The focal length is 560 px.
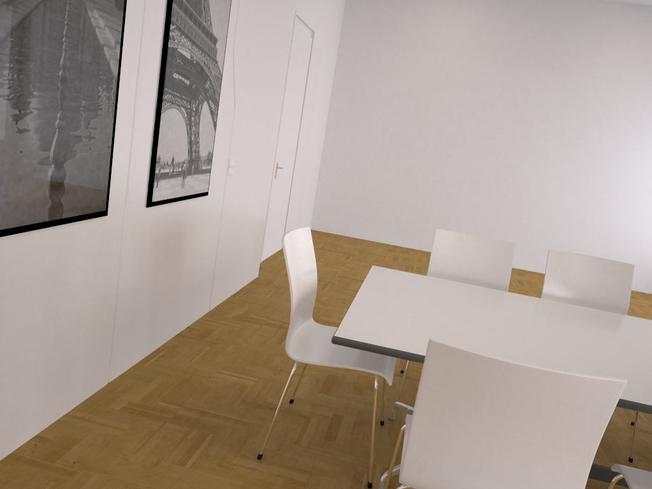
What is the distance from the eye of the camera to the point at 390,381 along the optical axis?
7.46 feet

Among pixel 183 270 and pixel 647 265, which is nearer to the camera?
pixel 183 270

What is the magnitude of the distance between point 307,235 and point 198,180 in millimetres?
1042

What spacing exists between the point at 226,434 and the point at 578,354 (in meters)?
1.52

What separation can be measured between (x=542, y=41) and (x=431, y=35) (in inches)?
55.0

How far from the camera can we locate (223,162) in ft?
12.5

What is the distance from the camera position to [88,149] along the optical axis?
2268mm

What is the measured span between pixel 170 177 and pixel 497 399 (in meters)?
2.17

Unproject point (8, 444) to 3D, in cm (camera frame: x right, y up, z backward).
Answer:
(-121, -81, -215)

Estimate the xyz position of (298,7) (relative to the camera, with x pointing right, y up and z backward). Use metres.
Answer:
(-0.26, 2.17, -5.46)

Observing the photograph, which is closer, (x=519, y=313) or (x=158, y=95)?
(x=519, y=313)

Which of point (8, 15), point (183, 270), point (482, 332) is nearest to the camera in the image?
point (8, 15)

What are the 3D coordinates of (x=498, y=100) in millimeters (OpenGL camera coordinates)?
(2245, 1717, -7359)

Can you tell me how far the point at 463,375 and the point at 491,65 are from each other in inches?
262

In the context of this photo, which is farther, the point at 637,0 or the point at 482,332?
the point at 637,0

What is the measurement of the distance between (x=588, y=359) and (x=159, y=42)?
7.61 feet

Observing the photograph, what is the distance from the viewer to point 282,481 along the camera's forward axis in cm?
226

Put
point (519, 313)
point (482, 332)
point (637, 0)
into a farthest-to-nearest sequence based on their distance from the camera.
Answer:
point (637, 0), point (519, 313), point (482, 332)

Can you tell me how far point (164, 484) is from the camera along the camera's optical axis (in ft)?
7.01

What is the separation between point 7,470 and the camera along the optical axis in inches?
81.5

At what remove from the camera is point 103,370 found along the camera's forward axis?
275 cm

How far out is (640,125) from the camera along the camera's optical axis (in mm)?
7081

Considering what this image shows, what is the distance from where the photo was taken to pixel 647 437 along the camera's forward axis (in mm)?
3173
